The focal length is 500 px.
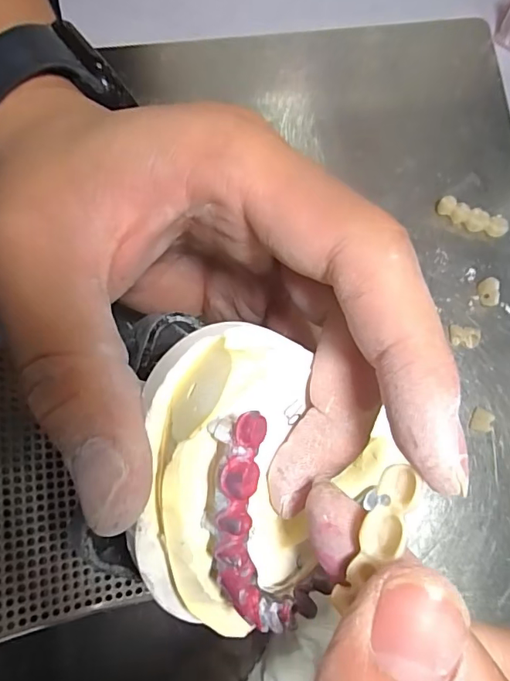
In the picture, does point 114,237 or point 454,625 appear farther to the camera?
point 114,237

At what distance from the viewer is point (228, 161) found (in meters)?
0.11

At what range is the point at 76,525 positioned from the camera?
18.0 cm

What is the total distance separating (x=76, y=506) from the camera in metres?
0.18

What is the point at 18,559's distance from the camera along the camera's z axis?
167 millimetres

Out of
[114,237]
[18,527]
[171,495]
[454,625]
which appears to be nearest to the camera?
[454,625]

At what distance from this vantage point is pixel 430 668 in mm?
74

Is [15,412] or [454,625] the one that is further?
[15,412]

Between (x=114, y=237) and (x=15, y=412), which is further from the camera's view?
(x=15, y=412)

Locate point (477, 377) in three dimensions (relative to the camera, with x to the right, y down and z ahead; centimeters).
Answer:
(9.7, 1.7, 21.1)

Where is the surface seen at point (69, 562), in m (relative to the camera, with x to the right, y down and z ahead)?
(-0.065, 0.079, 0.175)

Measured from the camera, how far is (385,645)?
7.6 centimetres

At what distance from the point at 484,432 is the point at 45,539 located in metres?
0.17

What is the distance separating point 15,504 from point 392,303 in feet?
0.48

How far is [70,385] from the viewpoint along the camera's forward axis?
3.75 inches

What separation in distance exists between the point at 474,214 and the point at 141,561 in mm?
199

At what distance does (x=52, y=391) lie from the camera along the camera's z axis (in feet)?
0.31

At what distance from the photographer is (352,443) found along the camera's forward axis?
0.362ft

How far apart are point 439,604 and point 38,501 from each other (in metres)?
0.14

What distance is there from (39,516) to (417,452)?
14.3cm

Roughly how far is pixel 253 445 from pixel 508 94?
0.24 meters

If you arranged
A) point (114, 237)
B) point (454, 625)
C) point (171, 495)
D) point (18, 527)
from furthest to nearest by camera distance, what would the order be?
1. point (18, 527)
2. point (114, 237)
3. point (171, 495)
4. point (454, 625)

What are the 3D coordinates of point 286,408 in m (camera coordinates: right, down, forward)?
(0.008, 0.017, 0.118)
